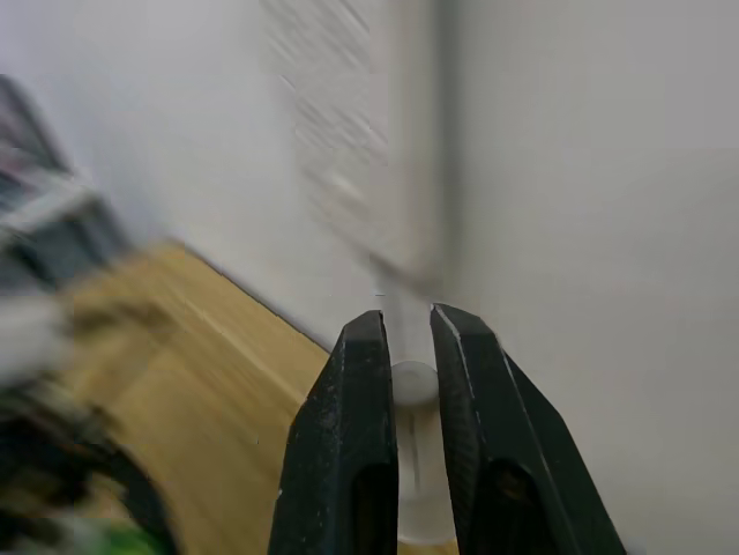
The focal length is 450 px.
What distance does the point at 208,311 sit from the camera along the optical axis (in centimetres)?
52.4

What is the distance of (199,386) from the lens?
1.446 feet

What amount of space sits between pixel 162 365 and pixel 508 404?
0.47 metres

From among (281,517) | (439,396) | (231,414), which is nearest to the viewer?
(281,517)

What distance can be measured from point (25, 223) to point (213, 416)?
73.3cm

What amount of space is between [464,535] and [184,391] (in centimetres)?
42.5

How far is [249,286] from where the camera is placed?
20.24 inches

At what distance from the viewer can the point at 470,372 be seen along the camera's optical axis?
0.235ft

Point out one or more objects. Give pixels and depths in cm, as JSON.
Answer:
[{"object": "small white cap", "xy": [413, 386], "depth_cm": 9.0}]

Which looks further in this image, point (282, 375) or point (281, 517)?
point (282, 375)

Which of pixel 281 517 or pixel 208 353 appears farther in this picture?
pixel 208 353

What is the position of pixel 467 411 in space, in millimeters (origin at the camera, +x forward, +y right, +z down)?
(68, 15, 20)

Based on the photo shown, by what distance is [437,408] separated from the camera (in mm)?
88

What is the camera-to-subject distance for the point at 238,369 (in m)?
0.45

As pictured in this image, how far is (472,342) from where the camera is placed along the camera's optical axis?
79 millimetres

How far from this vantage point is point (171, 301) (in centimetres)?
55.5

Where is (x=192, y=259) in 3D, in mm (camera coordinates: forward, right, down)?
(624, -246, -25)
